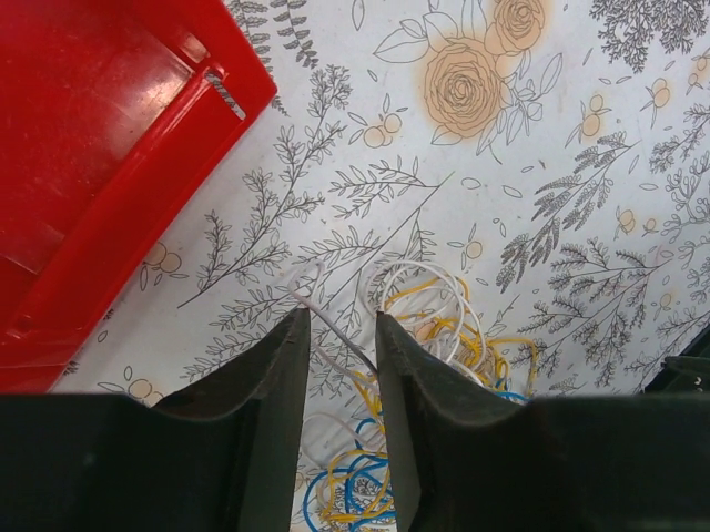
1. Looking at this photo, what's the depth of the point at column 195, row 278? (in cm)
about 18 centimetres
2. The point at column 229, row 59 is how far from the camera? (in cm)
about 12 centimetres
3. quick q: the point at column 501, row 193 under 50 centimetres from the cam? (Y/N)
Y
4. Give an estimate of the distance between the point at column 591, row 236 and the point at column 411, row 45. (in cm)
about 14 centimetres
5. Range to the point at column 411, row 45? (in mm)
about 186 millimetres
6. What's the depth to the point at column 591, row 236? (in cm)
about 24 centimetres
